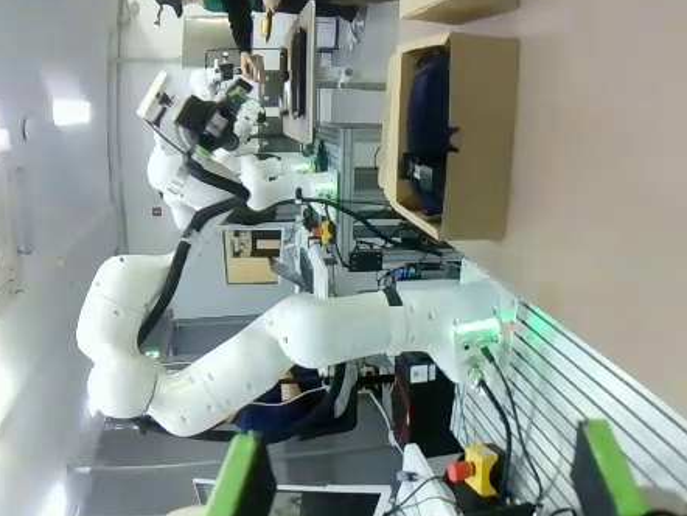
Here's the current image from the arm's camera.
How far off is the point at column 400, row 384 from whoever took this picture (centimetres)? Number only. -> 252.8
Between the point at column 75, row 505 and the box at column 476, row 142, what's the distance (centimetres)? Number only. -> 386.3
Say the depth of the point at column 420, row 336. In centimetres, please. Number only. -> 93.9
